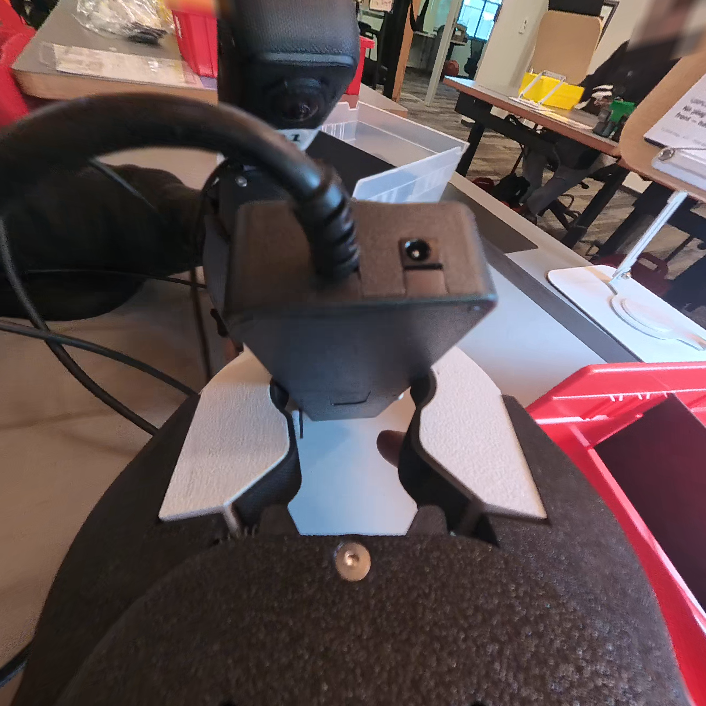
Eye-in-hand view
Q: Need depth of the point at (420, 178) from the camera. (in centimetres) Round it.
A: 39 cm
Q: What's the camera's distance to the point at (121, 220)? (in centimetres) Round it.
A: 25 cm
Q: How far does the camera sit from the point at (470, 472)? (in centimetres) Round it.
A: 7 cm
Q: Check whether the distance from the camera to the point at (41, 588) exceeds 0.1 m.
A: yes
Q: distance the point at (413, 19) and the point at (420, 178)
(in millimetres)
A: 3359 mm
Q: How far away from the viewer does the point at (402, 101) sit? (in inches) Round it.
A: 186 in
